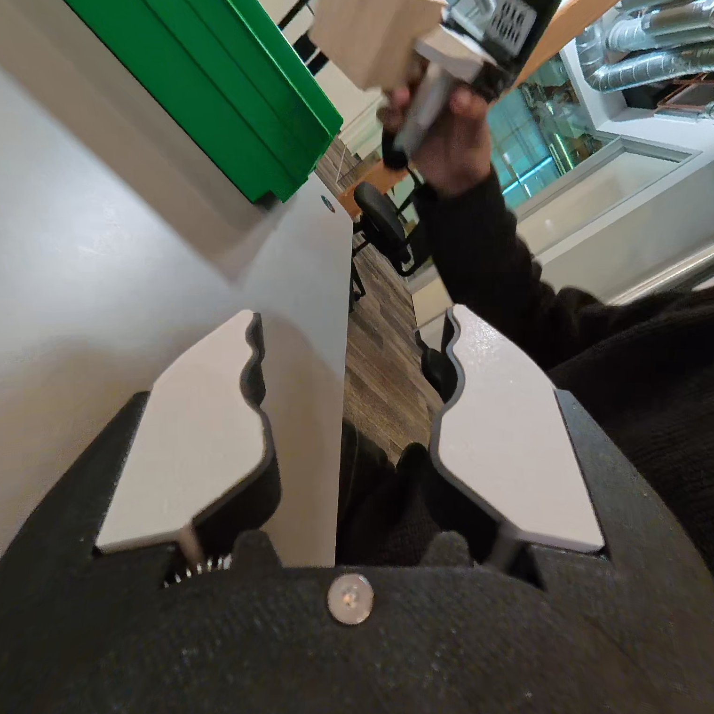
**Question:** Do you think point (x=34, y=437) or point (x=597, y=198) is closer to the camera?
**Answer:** point (x=34, y=437)

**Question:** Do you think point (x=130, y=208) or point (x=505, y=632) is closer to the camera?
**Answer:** point (x=505, y=632)

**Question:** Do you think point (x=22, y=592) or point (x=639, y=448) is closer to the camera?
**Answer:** point (x=22, y=592)

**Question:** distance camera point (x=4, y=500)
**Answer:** 11.6 centimetres

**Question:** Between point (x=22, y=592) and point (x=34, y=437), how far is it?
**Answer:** 9.7 centimetres

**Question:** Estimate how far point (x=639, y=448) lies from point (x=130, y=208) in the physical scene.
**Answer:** 37.9 centimetres

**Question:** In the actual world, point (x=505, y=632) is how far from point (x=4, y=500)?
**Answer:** 14.2 centimetres

